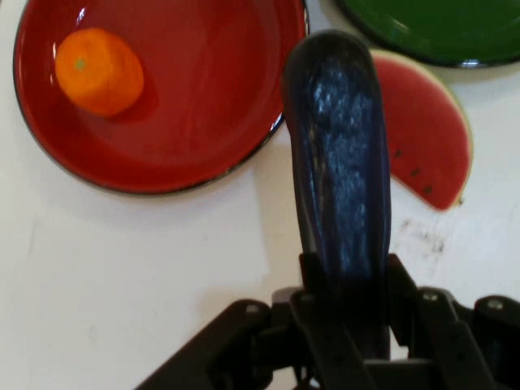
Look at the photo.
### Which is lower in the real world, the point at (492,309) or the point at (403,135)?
point at (403,135)

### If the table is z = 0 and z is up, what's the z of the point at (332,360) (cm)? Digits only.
27.9

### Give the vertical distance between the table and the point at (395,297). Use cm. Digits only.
22.7

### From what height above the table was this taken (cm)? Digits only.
38.5

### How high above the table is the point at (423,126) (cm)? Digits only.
3.7

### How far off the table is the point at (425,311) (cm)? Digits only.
25.4

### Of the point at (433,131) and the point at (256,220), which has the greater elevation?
point at (433,131)

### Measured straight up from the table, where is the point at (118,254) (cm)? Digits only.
0.0

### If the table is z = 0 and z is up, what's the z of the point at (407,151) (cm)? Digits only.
2.5

